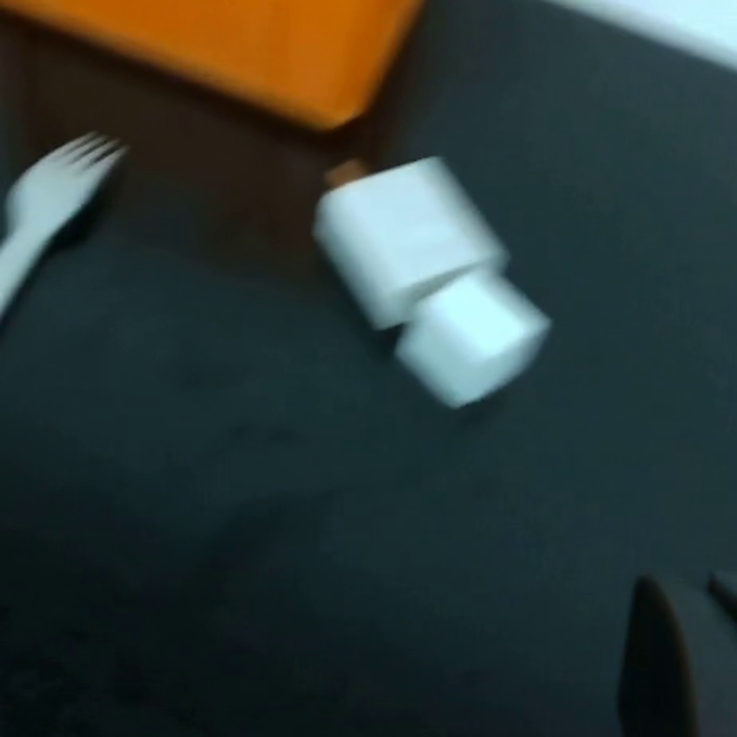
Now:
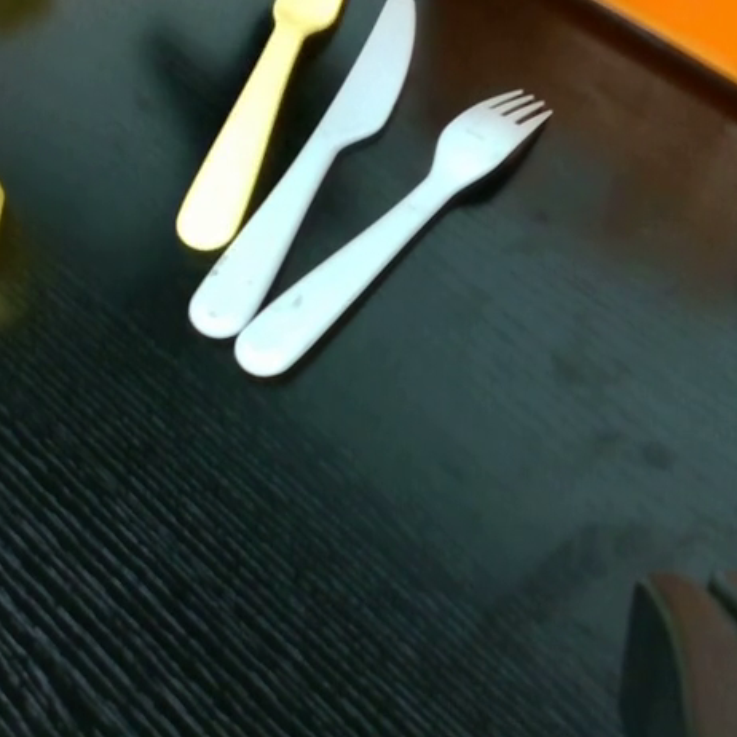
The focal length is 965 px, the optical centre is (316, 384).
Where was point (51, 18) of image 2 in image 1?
out of view
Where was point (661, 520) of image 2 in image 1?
[302, 483]
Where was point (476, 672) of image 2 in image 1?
[171, 669]
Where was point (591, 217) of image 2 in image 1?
[181, 235]
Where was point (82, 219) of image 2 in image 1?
out of view
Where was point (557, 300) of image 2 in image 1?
[169, 315]
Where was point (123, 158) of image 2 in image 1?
out of view
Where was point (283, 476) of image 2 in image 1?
out of view
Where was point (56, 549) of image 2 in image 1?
out of view
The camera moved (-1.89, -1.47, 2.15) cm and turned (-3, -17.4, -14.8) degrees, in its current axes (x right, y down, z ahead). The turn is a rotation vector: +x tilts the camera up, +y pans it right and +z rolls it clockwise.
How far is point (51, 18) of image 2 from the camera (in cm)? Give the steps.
Match in image 1: out of view, so can't triangulate
Estimated depth ~ 40.3 cm
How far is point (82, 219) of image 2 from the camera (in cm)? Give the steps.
Match in image 1: out of view, so can't triangulate
Estimated depth ~ 36.1 cm
